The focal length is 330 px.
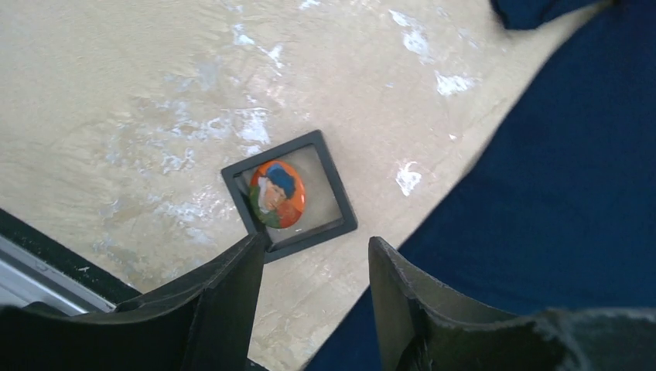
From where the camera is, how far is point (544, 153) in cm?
22.4

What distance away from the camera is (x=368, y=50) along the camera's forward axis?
219 millimetres

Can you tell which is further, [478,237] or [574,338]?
[478,237]

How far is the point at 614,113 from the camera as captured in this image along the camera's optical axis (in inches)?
8.62

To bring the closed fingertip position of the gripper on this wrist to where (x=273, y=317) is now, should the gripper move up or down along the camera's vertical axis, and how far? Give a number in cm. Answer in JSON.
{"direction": "down", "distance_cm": 7.3}

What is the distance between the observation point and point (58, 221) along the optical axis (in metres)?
0.242

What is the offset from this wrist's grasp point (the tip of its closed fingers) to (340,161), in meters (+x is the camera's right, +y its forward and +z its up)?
(0.013, 0.083, 0.042)

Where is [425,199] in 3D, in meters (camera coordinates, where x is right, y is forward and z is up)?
(0.065, 0.233, -0.009)

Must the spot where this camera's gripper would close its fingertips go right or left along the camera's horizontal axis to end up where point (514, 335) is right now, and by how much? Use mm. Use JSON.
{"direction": "right", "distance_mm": 28}

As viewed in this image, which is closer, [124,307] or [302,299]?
[124,307]

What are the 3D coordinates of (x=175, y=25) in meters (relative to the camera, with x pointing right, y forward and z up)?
(-0.104, 0.220, 0.107)

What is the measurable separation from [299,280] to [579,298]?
203mm

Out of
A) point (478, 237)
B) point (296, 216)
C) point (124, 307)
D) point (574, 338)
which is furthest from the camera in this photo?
point (478, 237)

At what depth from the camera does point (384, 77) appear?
222 millimetres

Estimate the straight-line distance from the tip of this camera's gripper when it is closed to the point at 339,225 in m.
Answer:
0.075

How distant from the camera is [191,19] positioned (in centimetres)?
21.9

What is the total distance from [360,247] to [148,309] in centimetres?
18.1

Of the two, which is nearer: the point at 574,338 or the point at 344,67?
the point at 574,338

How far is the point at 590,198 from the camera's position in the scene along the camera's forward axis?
22.8 cm

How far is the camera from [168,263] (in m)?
0.245

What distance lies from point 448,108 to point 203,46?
0.554ft

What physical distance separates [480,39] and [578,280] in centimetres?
18.2

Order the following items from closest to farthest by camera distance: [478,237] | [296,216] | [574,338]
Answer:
[574,338] → [296,216] → [478,237]

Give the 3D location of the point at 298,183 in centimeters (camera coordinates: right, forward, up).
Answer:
(-2.1, 20.5, 0.2)

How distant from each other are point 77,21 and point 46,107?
6.3 centimetres

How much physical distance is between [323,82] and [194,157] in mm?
104

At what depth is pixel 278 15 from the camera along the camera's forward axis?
218mm
